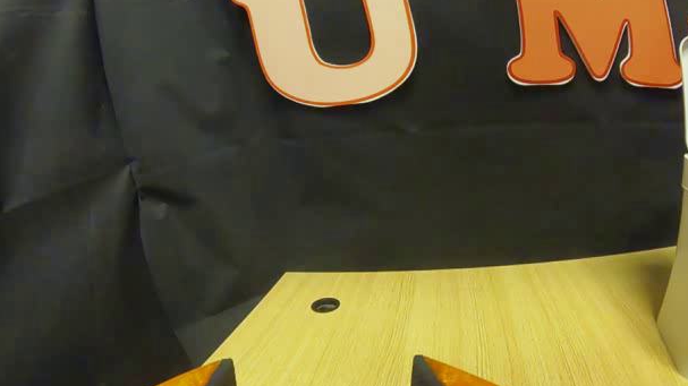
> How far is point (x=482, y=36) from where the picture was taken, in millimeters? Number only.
528
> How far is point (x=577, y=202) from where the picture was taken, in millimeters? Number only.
597
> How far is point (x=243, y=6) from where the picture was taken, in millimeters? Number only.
585
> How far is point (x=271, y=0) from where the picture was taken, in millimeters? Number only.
573
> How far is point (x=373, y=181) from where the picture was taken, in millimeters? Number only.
684
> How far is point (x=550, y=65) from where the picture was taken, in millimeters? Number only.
509
